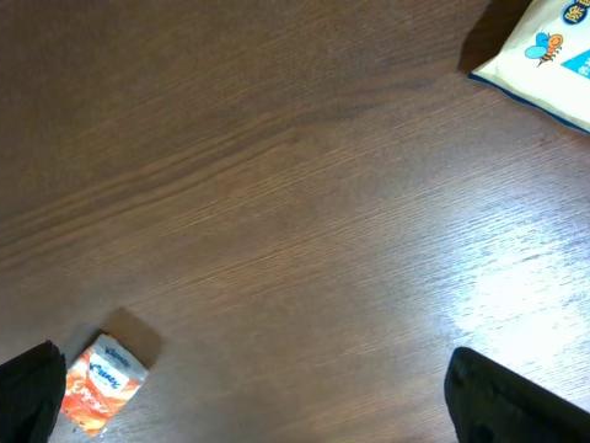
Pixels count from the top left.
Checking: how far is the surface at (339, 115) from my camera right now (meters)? Approximately 0.29 meters.
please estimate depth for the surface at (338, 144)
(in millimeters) Approximately 293 millimeters.
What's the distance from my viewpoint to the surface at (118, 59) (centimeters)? Approximately 27 centimeters.
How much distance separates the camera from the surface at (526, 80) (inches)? Approximately 10 inches.
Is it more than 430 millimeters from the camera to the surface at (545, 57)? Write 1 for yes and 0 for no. 0
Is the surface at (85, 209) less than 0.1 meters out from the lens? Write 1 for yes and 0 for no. 0
